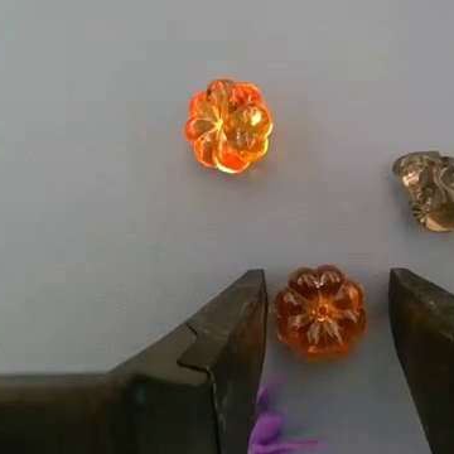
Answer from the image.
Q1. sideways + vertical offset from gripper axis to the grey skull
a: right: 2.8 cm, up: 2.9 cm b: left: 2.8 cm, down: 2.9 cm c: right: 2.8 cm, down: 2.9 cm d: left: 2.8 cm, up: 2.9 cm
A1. a

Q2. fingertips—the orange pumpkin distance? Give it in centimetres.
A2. 1.0 cm

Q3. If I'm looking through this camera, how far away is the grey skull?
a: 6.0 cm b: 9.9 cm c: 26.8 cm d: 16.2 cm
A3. b

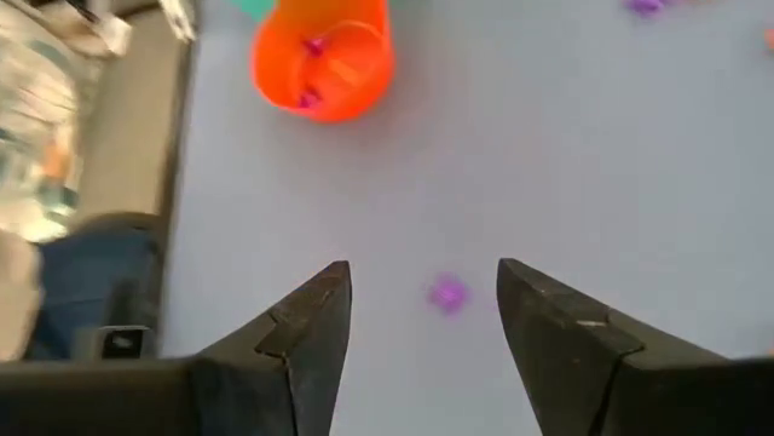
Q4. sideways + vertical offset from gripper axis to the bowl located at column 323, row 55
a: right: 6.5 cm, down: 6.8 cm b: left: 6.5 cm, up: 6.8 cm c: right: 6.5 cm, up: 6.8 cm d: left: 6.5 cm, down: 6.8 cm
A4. b

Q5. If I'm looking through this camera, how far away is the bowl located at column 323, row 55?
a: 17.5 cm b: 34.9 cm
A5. b

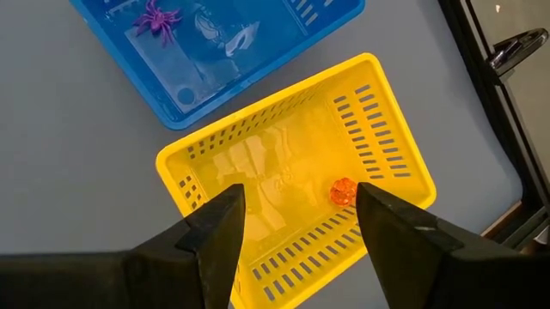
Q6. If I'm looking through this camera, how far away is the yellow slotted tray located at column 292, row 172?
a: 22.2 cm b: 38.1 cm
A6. a

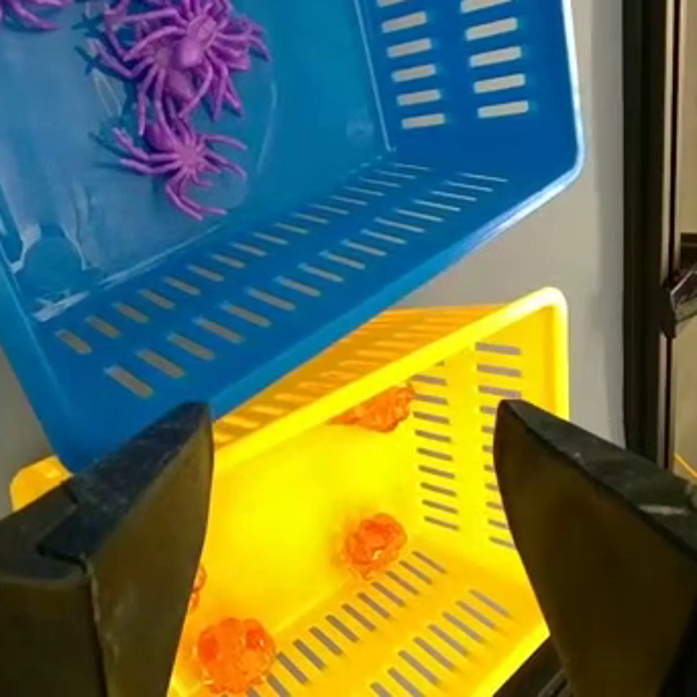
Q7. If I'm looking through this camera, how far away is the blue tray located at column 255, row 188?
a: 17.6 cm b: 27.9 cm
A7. a

